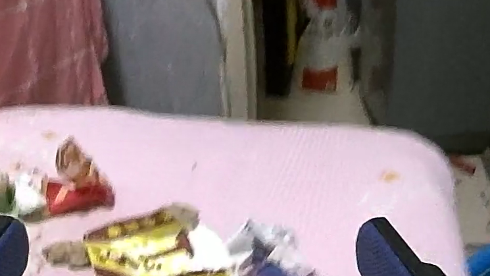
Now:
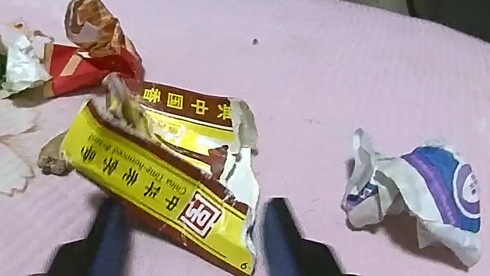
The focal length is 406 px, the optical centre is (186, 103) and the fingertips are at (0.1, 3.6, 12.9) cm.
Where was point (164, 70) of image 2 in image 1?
[130, 194]
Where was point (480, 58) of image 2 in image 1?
[373, 145]
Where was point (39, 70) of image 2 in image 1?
[39, 198]
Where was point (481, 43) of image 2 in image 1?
[381, 132]
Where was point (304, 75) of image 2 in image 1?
[233, 187]
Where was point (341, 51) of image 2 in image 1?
[262, 166]
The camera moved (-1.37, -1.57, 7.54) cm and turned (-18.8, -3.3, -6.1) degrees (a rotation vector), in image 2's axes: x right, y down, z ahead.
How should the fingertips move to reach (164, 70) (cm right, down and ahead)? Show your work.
Match in image 1: (130, 194)
Lens distortion: too large to triangulate
Estimated depth ≈ 19.2 cm
Right of the camera = (x - centre x) × depth / focal length = (164 - 186) × 19.2 / 406 = -1.0 cm
Down from the camera = (y - centre y) × depth / focal length = (70 - 103) × 19.2 / 406 = -1.6 cm
From the fingertips = (right, down, depth) - fingertips = (-1.0, -1.6, 19.2) - (0.1, 3.6, 12.9) = (-1.1, -5.2, 6.3) cm
Between the fingers? no
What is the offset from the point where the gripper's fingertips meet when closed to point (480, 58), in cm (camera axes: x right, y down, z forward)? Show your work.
Match in image 1: (373, 145)
Lens distortion: too large to triangulate
Estimated depth ≈ 19.0 cm
Right of the camera ≈ 17.1 cm
Down from the camera ≈ -2.6 cm
From the fingertips = (right, down, depth) - fingertips = (17.1, -2.6, 19.0) - (0.1, 3.6, 12.9) = (17.0, -6.2, 6.1) cm
Between the fingers? no
